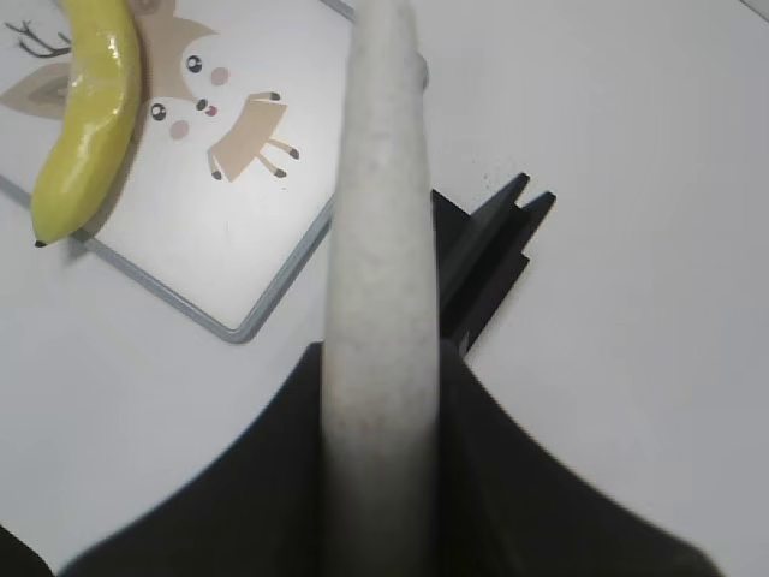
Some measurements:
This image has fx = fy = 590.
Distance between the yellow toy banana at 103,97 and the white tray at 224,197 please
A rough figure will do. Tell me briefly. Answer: Around 8 cm.
